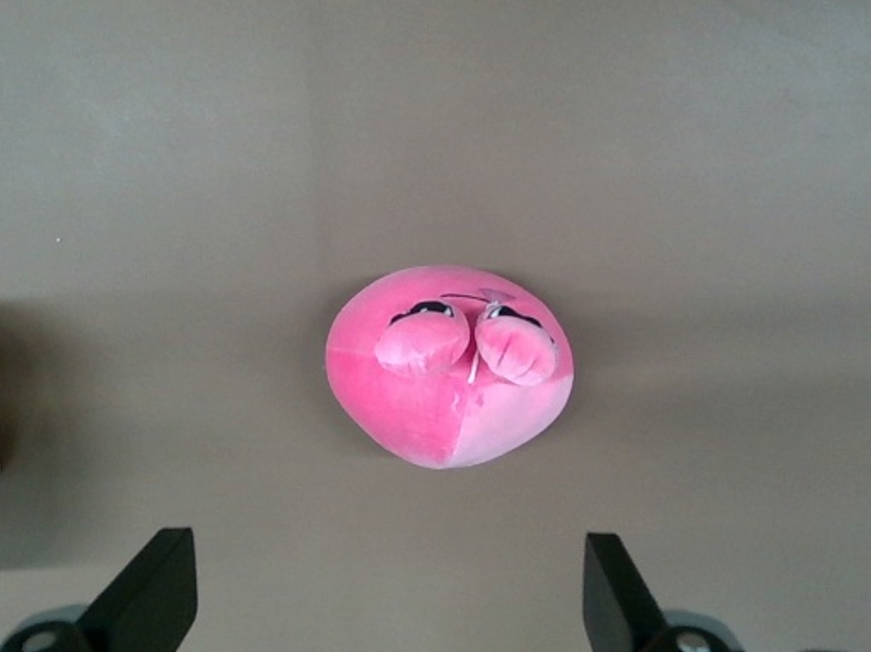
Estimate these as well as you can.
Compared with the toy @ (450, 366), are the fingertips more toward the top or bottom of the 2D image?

bottom

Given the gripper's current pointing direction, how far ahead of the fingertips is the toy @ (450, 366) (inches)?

10.1 inches

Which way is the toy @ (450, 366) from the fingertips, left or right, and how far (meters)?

right by 0.019 meters

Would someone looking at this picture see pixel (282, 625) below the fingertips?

yes

